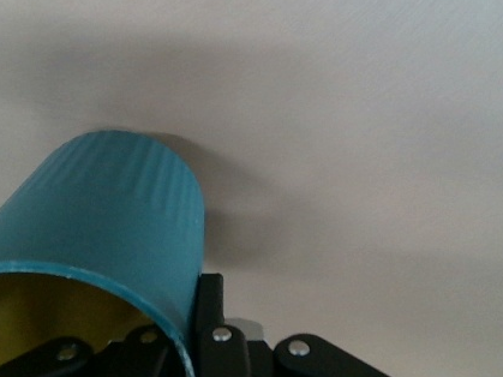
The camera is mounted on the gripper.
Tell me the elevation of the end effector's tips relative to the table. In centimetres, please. 5.1
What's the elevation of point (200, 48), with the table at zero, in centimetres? 0.0
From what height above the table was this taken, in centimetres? 19.3
